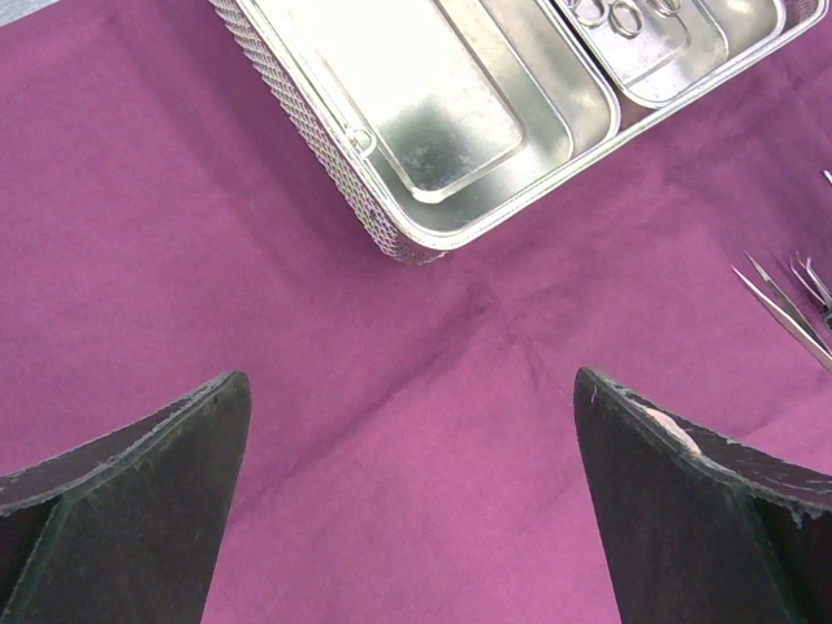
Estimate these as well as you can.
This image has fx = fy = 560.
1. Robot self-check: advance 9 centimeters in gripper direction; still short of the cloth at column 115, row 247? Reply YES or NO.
YES
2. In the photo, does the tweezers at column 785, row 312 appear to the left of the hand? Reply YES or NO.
NO
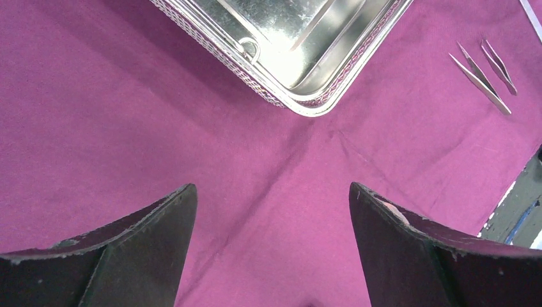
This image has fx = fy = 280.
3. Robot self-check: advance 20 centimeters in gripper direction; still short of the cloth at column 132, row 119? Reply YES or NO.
NO
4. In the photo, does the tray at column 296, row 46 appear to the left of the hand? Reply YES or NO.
NO
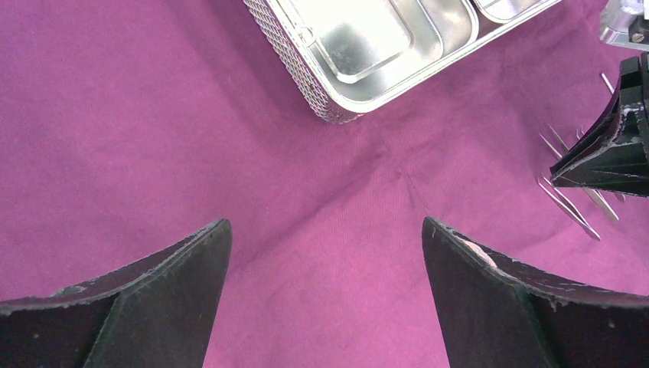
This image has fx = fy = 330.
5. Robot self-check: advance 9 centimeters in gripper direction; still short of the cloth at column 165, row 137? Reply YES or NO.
YES
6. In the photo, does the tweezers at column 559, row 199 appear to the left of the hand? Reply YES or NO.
NO
